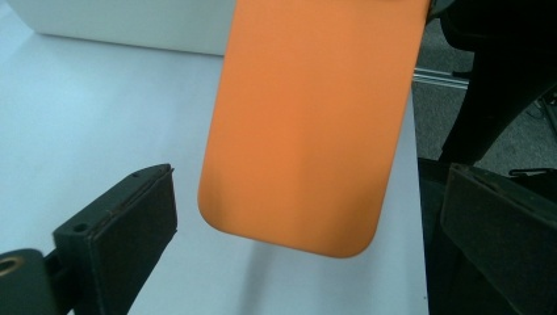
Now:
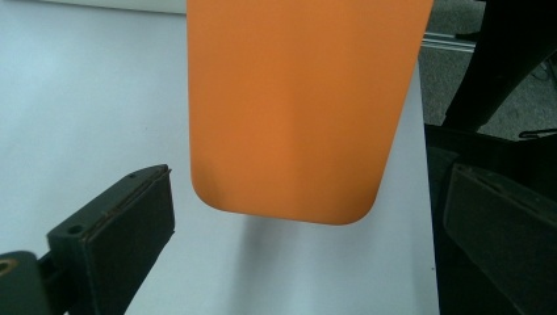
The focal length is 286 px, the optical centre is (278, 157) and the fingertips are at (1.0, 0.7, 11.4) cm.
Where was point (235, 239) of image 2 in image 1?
[243, 264]
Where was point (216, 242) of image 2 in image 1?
[223, 265]
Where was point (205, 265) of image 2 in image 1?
[212, 287]
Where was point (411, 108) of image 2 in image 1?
[406, 145]
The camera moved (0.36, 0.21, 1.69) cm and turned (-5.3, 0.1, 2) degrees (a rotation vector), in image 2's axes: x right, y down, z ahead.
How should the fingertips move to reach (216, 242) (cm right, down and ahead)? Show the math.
Match in image 1: (223, 265)
Lens distortion: small, but the shift is too small to rely on once the turn is undone
Depth by eye: about 16.9 cm
Right of the camera = (x - centre x) * depth / focal length = (216 - 278) * 16.9 / 286 = -3.7 cm
Down from the camera = (y - centre y) * depth / focal length = (242 - 157) * 16.9 / 286 = 5.0 cm
Offset = (right, down, depth) - fingertips = (-3.7, 5.0, 16.9) - (1.0, 0.7, 11.4) = (-4.7, 4.3, 5.5) cm
Between the fingers? no
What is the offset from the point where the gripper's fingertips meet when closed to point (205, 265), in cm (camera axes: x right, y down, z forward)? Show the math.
Match in image 1: (212, 287)
Lens distortion: small
Corrected for the turn = (212, 287) rotated by (5.3, -0.1, -2) degrees = (218, 258)
Shift in x = 218 - 205 = 13 px
Pixels from centre = 218 - 278 = -60 px
Depth = (focal length * move right - pixels from centre * move ahead) / shift = (286 * 0.36 - (-60) * 1.69) / 13 = (102.96 - (-101.4)) / 13 = 204.36 / 13 = 15.7 cm
Right of the camera = (x - centre x) * depth / focal length = (205 - 278) * 15.7 / 286 = -4.0 cm
Down from the camera = (y - centre y) * depth / focal length = (265 - 157) * 15.7 / 286 = 5.9 cm
Offset = (right, down, depth) - fingertips = (-4.0, 5.9, 15.7) - (1.0, 0.7, 11.4) = (-5.0, 5.2, 4.3) cm
Between the fingers? no
